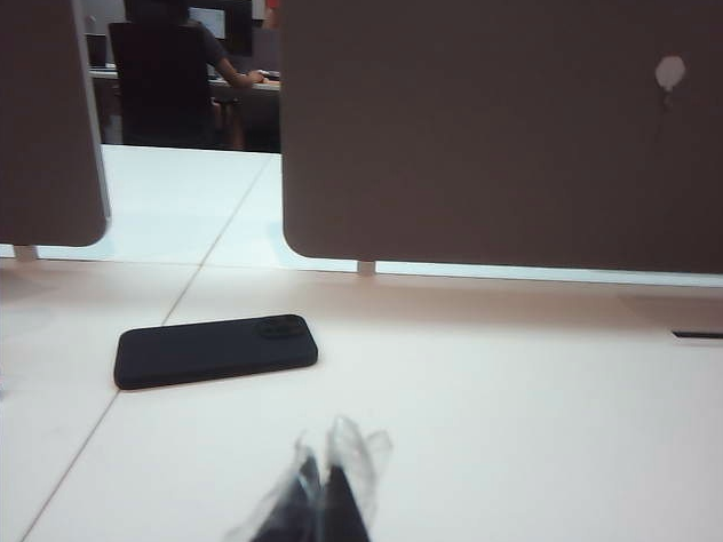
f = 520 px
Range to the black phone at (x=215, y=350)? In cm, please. 44.2 centimeters
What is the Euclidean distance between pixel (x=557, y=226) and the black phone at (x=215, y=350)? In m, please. 0.410 meters
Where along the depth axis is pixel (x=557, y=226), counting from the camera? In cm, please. 61.0 centimeters
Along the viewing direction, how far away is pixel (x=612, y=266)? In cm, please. 63.3 centimeters
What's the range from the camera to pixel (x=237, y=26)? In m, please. 3.258 meters
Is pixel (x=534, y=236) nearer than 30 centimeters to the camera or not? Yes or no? no
